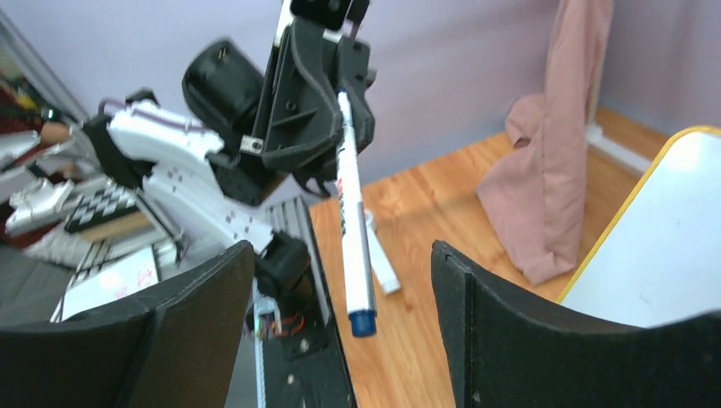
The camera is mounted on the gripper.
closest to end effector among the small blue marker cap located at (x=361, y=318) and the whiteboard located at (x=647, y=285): the small blue marker cap
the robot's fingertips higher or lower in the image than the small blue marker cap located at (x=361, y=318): higher
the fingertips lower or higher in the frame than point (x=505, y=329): higher
